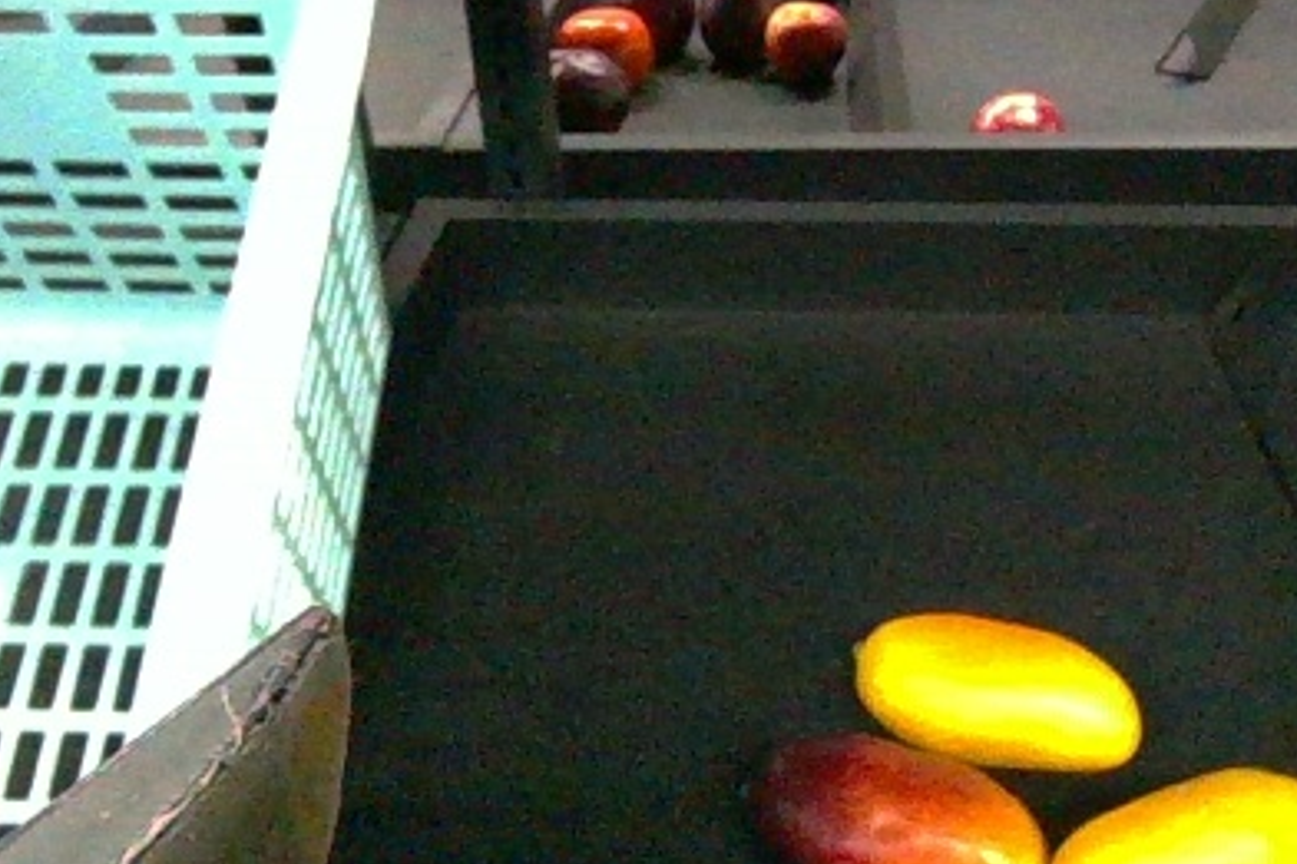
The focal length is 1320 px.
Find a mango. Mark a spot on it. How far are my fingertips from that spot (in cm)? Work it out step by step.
Where the fingertips would meet: pixel (882, 666), depth ≈ 10.0 cm
Mango: pixel (994, 693), depth ≈ 56.9 cm
Ahead = object depth − fingertip depth = 56.9 − 10.0 = 46.9 cm
Right of the fingertips ≈ 8.5 cm
Down from the fingertips ≈ 11.7 cm
Total distance = √(ahead² + right² + down²) = √(46.9² + 8.5² + 11.7²) = 49.1 cm
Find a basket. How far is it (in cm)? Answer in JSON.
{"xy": [54, 336], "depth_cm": 47.9}
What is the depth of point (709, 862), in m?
0.529
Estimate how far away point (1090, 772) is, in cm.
56.7
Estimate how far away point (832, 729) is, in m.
0.586
